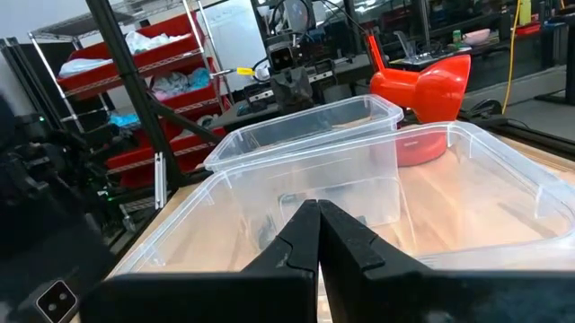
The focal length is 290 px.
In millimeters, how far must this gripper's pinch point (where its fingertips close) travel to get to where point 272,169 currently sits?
265

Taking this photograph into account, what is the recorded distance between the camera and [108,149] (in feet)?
2.737

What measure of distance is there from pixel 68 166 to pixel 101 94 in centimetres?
214.1

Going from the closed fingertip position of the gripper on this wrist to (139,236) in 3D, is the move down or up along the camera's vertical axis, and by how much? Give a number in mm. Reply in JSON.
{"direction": "down", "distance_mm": 131}

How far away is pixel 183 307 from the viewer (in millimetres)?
36

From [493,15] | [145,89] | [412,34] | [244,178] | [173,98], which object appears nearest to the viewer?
[244,178]

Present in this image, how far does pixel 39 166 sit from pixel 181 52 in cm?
188.4

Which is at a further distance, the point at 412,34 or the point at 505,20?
the point at 412,34

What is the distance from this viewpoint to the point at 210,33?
2.740 metres

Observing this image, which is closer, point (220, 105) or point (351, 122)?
point (351, 122)

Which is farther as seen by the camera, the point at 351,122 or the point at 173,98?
the point at 173,98

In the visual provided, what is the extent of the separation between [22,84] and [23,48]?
27.5cm

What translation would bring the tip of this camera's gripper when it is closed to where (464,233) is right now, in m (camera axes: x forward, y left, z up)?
(0.233, -0.191, -0.065)

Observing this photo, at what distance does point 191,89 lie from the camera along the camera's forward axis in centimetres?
241.5

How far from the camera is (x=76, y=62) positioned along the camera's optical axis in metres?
2.246

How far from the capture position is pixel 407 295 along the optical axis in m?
0.040

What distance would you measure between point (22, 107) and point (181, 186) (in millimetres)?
2411

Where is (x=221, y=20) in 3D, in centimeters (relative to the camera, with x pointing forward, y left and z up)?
(273.3, 67.6, 134.5)

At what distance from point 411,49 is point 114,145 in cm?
298.0

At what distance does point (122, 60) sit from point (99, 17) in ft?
0.323

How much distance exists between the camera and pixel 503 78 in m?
3.237

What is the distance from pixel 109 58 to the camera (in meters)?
2.296

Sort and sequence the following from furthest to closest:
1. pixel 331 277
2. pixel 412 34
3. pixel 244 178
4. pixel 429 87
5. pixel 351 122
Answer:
pixel 412 34 > pixel 351 122 > pixel 429 87 > pixel 244 178 > pixel 331 277

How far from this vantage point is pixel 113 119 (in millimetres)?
2460

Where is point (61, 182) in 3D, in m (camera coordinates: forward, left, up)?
(0.746, 0.599, -0.051)

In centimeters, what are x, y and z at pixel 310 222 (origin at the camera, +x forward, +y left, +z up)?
(8.5, -0.5, -1.7)

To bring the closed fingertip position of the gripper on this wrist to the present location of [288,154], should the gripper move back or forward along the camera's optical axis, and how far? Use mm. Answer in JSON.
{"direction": "forward", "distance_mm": 253}
